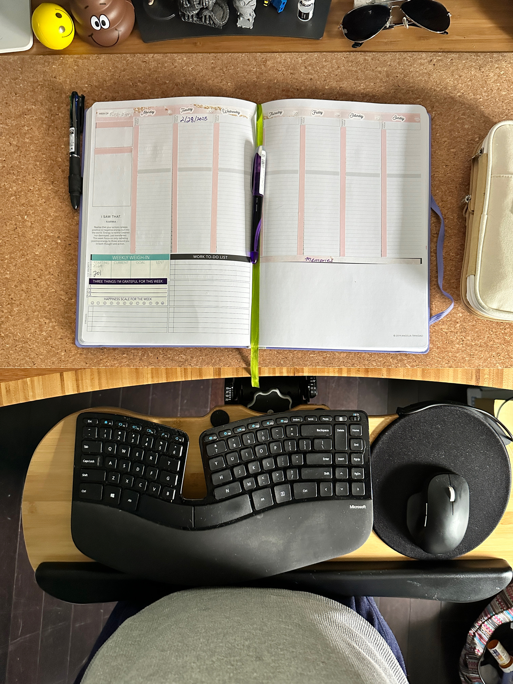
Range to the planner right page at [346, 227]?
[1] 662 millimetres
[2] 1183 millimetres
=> 1
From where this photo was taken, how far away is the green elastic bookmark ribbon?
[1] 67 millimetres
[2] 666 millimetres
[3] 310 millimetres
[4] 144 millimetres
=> 2
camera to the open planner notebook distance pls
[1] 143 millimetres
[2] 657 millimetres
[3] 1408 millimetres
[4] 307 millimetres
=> 2
